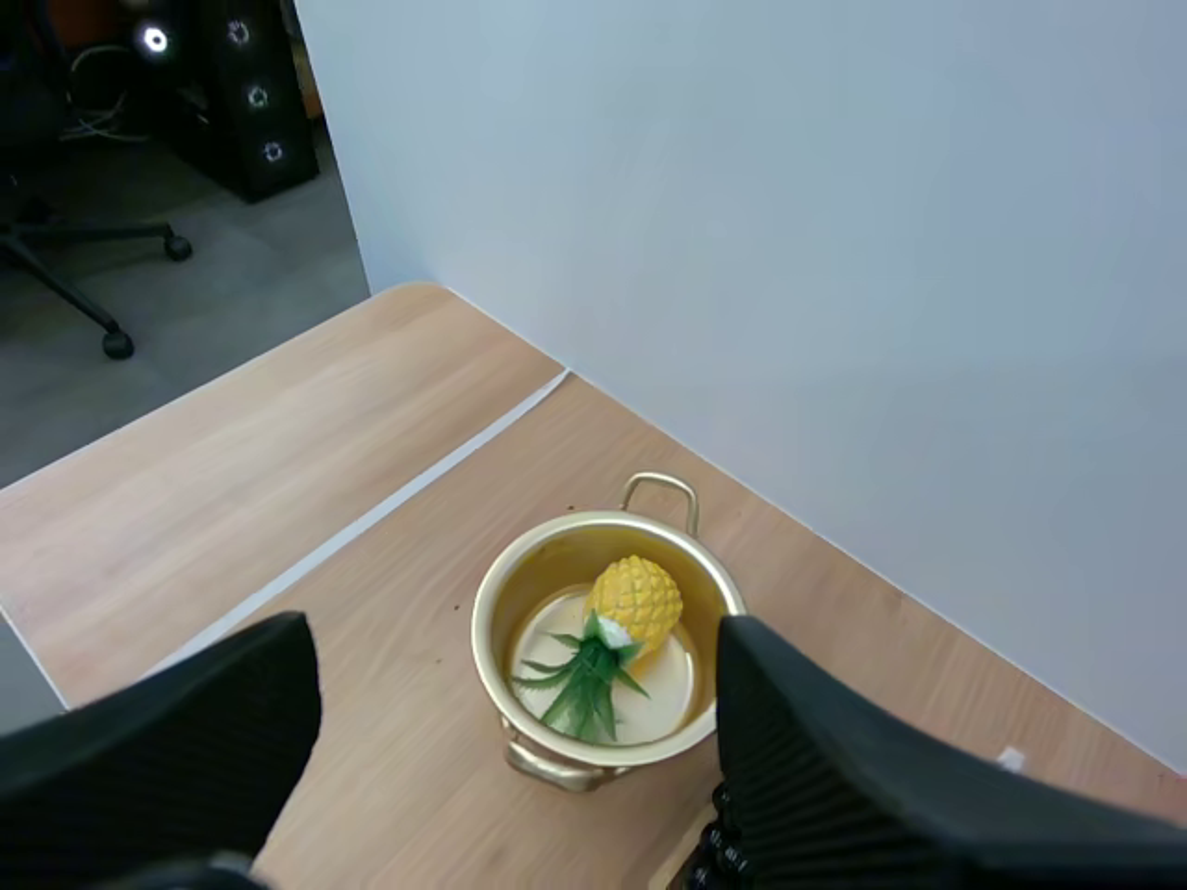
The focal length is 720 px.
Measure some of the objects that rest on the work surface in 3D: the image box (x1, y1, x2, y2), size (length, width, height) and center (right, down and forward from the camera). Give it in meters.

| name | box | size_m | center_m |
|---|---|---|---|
| gold metal pot | [471, 471, 746, 792] | [0.164, 0.160, 0.087] | [0.009, 0.124, 0.445] |

